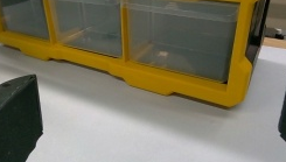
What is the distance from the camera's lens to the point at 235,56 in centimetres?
22.8

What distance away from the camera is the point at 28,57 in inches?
14.55

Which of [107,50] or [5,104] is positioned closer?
[5,104]

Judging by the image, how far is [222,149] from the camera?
21.2 cm

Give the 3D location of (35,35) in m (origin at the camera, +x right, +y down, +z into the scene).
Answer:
(-0.160, -0.068, 0.369)

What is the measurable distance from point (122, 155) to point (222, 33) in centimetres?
13.9

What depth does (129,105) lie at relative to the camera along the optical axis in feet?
0.875

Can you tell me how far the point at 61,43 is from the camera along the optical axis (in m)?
0.345

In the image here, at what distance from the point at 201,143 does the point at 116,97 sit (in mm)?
106

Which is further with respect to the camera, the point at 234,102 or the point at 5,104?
the point at 234,102

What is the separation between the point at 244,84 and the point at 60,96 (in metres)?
0.192

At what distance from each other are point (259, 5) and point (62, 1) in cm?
22.5

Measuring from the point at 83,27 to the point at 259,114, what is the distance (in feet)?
0.739

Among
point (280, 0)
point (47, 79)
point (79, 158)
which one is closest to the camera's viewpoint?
point (79, 158)

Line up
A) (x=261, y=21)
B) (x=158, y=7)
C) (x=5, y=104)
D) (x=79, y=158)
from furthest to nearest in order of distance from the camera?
(x=261, y=21) → (x=158, y=7) → (x=79, y=158) → (x=5, y=104)

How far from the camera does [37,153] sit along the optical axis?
0.689ft

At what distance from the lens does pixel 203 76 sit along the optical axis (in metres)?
0.262

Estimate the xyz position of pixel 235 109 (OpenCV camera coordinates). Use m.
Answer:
(0.093, 0.028, 0.260)

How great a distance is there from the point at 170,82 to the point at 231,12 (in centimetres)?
9.4

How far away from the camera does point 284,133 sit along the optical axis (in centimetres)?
9.7

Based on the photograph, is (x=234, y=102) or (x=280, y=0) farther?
(x=280, y=0)

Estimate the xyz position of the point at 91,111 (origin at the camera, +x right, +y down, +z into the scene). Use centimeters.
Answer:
(-5.2, 3.1, 25.8)

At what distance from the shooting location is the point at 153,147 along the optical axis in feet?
0.704
